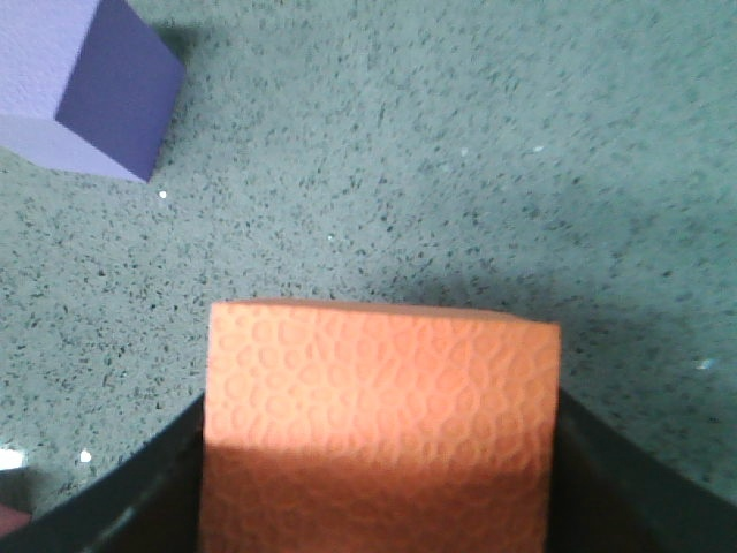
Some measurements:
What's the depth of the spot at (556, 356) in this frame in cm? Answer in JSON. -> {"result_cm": 8.9}
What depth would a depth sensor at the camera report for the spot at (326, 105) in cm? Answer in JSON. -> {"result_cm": 24.8}
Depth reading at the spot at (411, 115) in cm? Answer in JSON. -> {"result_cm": 23.8}
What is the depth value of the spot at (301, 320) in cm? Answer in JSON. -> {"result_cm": 9.0}
